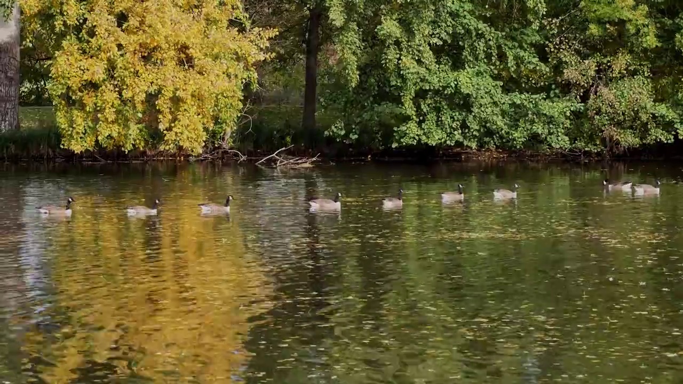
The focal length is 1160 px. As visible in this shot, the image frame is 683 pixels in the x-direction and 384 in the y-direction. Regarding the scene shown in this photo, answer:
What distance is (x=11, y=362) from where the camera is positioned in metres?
17.4

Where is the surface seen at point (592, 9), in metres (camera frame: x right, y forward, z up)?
(11.75, 54.22, 8.55)

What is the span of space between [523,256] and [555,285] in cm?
352

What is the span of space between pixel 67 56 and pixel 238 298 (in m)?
28.7

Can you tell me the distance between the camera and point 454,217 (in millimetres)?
33688

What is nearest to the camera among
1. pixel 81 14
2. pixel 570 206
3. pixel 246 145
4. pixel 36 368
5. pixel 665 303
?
pixel 36 368

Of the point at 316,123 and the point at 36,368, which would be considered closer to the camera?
the point at 36,368

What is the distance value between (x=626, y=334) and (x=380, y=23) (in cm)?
3776

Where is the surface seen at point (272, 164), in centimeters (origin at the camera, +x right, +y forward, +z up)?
(-326, 5494, 131)

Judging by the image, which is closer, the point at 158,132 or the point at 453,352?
the point at 453,352

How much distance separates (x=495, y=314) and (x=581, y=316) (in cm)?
150

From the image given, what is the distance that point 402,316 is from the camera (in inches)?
804

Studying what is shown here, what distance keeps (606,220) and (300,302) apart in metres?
14.0

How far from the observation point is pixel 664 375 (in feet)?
54.2

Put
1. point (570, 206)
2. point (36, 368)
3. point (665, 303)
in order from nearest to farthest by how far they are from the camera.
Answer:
point (36, 368), point (665, 303), point (570, 206)

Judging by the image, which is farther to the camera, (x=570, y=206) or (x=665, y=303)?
(x=570, y=206)

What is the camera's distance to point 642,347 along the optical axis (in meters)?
18.0

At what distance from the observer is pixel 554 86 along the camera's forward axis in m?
56.0

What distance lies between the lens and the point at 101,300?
22.0 metres

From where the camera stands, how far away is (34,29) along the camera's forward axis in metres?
49.0

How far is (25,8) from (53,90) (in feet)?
11.6

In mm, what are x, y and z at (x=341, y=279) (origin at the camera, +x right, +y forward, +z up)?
(6, 23875, -1813)

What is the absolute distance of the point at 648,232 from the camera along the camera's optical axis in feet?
98.5
